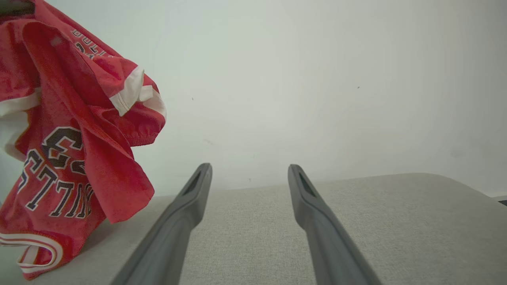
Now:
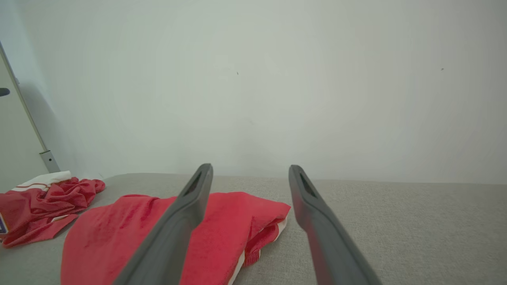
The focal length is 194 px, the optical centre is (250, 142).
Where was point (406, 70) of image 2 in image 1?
[330, 90]
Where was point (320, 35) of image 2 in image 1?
[261, 66]
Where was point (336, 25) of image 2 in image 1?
[272, 58]
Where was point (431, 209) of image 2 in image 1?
[349, 197]
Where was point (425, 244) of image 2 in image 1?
[340, 222]
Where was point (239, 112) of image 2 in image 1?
[197, 135]
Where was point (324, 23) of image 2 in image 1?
[263, 56]
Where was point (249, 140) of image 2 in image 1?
[210, 159]
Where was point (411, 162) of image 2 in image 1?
[348, 164]
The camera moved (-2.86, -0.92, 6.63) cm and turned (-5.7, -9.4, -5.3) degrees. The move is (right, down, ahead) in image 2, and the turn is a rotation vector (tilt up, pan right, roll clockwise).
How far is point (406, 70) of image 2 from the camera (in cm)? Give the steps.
In image 1: (330, 90)
Lens distortion: too large to triangulate
Estimated depth ≈ 46.9 cm
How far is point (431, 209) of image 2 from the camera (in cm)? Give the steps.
In image 1: (349, 197)
Lens distortion: too large to triangulate
Estimated depth ≈ 27.0 cm
